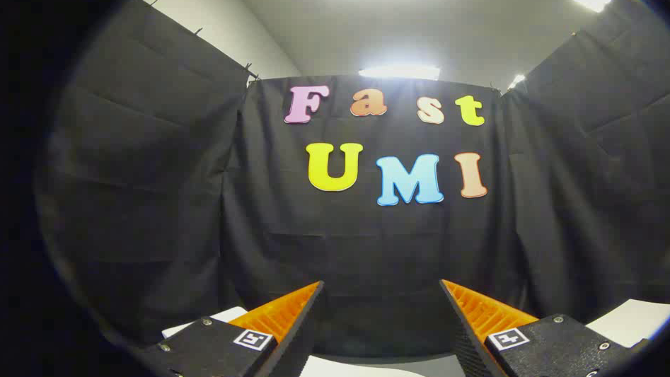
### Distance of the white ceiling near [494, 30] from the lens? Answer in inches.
Around 66.3 in.

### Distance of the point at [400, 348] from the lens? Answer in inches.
Around 38.0 in.

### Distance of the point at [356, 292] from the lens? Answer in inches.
Around 43.0 in.

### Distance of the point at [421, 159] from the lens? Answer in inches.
Around 49.5 in.

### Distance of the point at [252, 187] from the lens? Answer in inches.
Around 50.0 in.

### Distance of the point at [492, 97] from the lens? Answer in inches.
Around 52.2 in.

